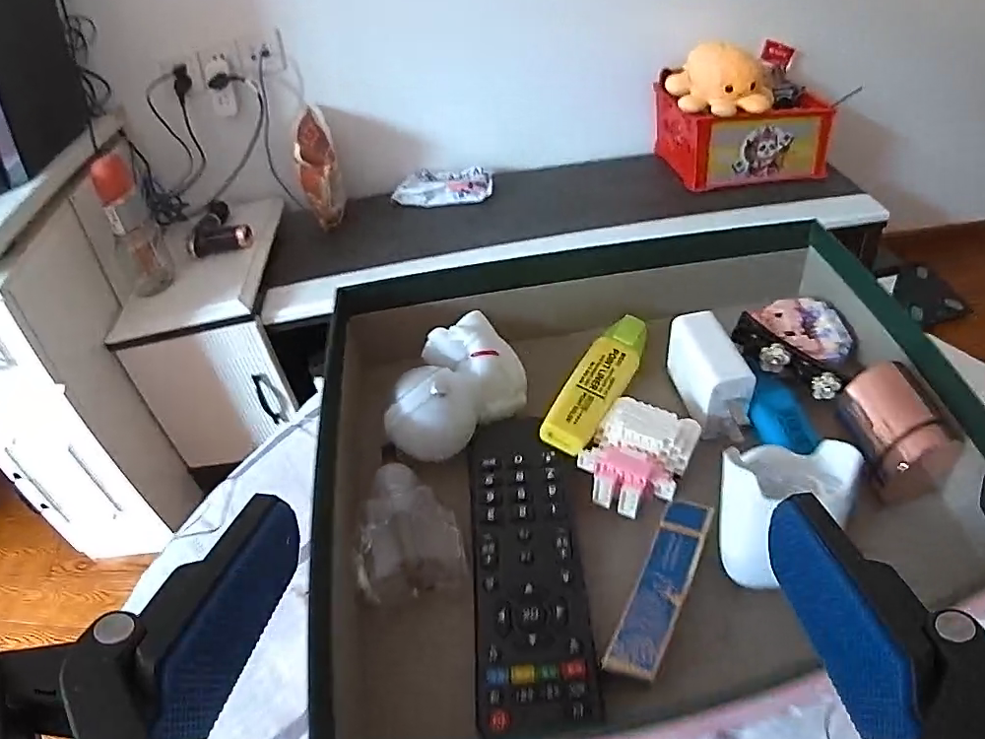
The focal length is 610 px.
Question: When rendering a z-buffer whose values increase with distance from the camera, which has the smaller value, the white charger or the orange plush?
(1) the orange plush (2) the white charger
Answer: 2

Question: If told to leave out the wider object, which of the white charger or the orange plush would you keep?
(1) the white charger (2) the orange plush
Answer: 1

Question: Which side of the orange plush, right or left as the camera sees it, would you poke so that it slides farther from the black remote?
(1) right (2) left
Answer: 2

Question: Quick one: tapping the black remote to move it farther from the white charger. right or left side, as seen in the image?
(1) right (2) left
Answer: 1

Question: If the items were listed from top to bottom as they appear in the image, would the black remote come before the orange plush?
(1) yes (2) no
Answer: 2

Question: The orange plush is smaller than the white charger in real life: true or false?
(1) false (2) true
Answer: 1

